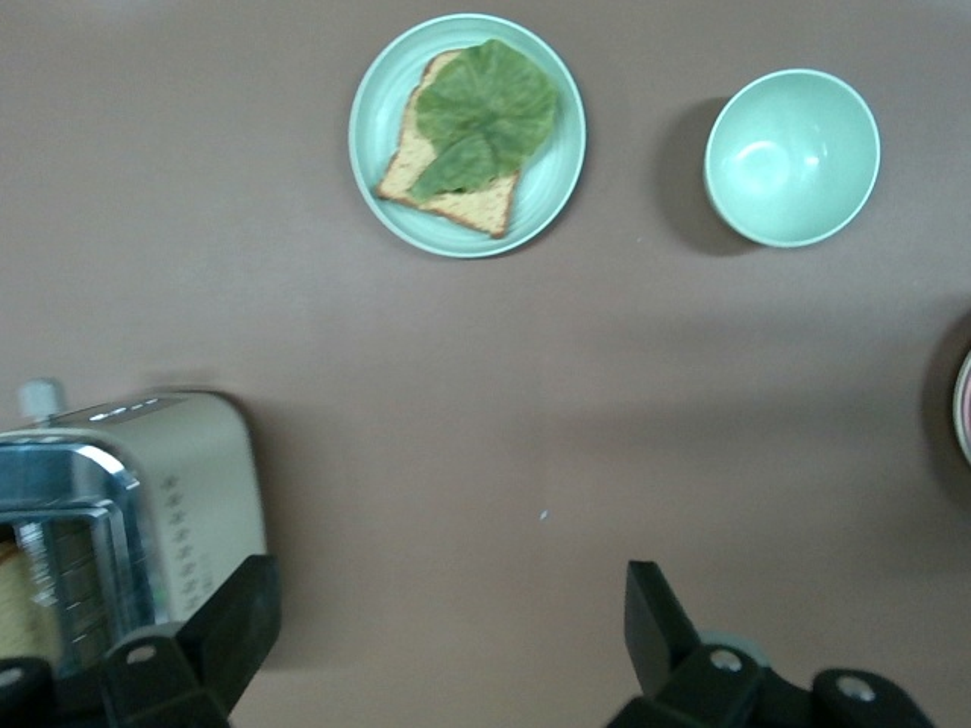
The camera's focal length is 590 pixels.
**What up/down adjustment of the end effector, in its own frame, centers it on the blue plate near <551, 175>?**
up 7.9 inches

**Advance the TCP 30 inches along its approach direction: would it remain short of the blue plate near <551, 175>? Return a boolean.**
false

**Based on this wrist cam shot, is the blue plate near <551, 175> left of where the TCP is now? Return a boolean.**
false

